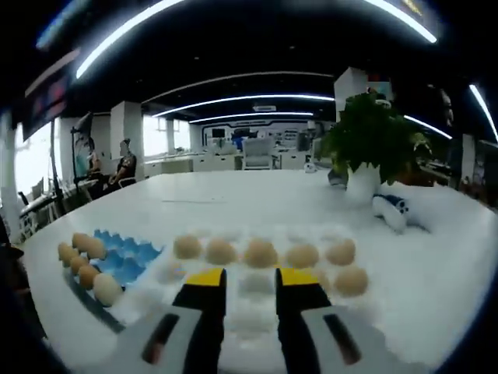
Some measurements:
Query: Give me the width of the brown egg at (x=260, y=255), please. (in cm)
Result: Approximately 4.1 cm
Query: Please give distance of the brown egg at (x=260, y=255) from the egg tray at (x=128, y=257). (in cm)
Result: Approximately 19.5 cm
